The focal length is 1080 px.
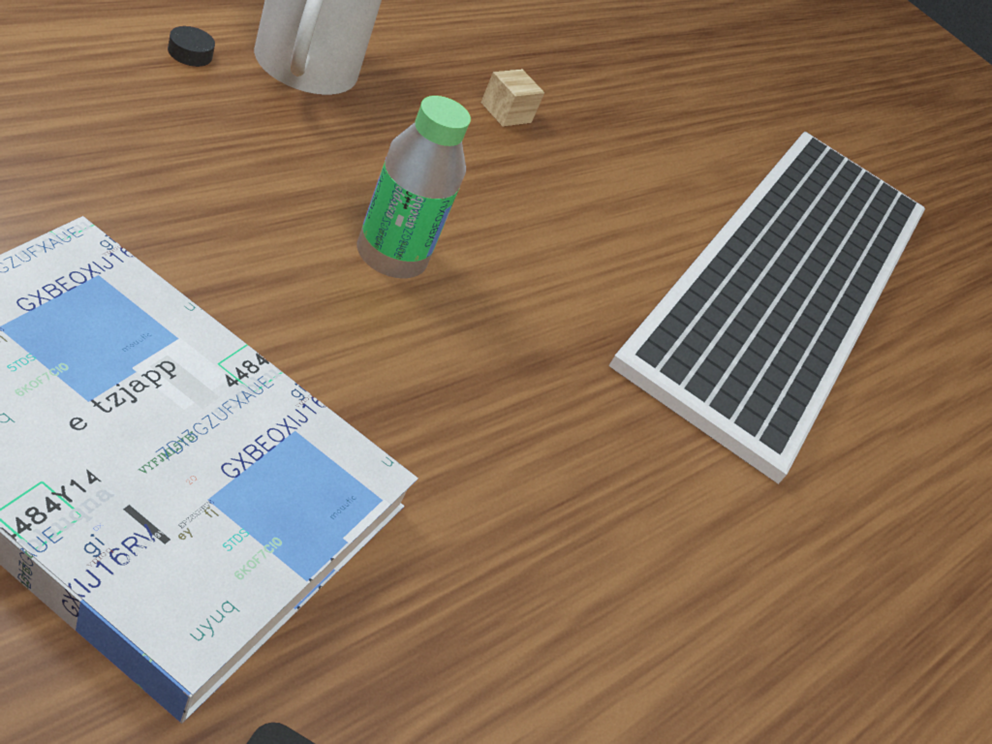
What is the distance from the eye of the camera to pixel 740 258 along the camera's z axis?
81.6cm

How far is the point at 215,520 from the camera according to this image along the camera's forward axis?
495 mm

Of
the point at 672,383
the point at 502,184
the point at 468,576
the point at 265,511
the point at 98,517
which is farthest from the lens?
the point at 502,184

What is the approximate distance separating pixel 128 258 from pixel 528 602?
0.924 ft

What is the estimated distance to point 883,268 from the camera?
88.7 centimetres

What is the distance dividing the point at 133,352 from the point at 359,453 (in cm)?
12.4

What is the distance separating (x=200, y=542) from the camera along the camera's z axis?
48.5 centimetres

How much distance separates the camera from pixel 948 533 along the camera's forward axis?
0.712 m

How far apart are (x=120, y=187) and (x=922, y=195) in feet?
2.433

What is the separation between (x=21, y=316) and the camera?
1.754 feet

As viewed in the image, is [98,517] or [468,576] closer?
[98,517]

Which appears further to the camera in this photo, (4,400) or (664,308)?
(664,308)

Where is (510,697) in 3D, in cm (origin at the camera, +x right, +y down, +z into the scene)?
(0.7, 15.5, 51.6)

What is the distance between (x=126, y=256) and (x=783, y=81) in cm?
74.7

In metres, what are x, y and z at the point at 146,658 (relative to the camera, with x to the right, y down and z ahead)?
(-0.142, 0.117, 0.442)

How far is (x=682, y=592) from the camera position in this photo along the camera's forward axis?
59.8 centimetres

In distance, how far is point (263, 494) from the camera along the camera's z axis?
514mm

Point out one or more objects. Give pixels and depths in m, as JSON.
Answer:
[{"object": "cap", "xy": [191, 46], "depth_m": 0.761}, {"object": "bottle", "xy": [416, 191], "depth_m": 0.642}]
